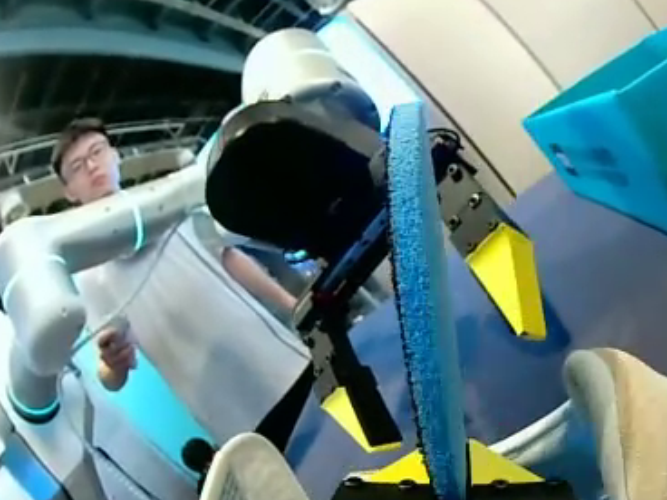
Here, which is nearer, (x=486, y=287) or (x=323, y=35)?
(x=486, y=287)

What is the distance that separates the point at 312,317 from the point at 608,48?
90.05 inches

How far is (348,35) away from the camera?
65.07 inches

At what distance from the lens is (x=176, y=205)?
2.103 feet

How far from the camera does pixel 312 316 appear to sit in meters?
0.212

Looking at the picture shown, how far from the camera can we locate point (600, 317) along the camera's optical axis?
0.243 m

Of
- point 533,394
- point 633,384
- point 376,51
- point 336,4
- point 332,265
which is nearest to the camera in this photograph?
point 633,384

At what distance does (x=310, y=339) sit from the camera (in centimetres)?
21.2

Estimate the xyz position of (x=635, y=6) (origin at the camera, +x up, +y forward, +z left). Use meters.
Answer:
(1.536, 1.361, -1.522)

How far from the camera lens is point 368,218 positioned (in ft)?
0.663

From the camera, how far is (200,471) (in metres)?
1.744

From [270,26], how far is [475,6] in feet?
15.654

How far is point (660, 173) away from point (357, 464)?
1.329 ft

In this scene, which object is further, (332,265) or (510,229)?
(332,265)

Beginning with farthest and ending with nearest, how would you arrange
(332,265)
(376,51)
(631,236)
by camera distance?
(376,51) → (631,236) → (332,265)

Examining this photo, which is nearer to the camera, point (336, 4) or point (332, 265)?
point (332, 265)

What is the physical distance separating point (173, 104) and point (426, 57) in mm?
5359

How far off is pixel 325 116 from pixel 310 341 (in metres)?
0.122

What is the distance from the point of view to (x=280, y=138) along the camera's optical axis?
0.558ft

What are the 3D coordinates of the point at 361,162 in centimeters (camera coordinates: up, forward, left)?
(4.5, 19.2, -1.3)

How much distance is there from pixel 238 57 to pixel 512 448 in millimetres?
6492

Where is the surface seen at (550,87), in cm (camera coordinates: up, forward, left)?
(93.4, 170.5, -108.6)

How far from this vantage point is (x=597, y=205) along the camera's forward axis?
406 mm
